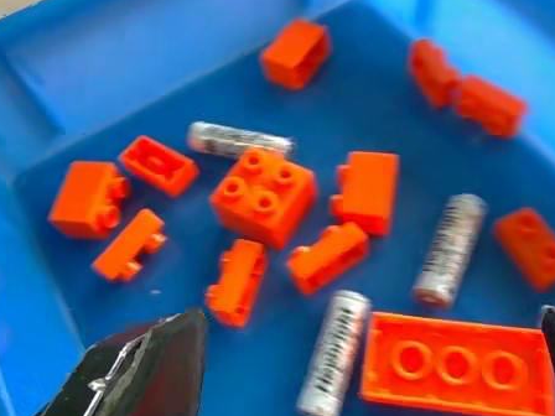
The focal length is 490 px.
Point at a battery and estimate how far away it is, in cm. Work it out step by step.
Location: (321, 396)
Opposite edges: (315, 350), (353, 361)
Size in the image = sqrt((353 - 315)^2 + (361 - 350)^2) = 40 px
Physical size: about 1.3 cm
Depth = focal length * physical size / size in the image = 490 * 1.3 / 40 = 15.9 cm
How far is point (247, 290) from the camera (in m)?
0.18
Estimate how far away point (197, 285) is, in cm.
18.8
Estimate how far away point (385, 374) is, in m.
0.16
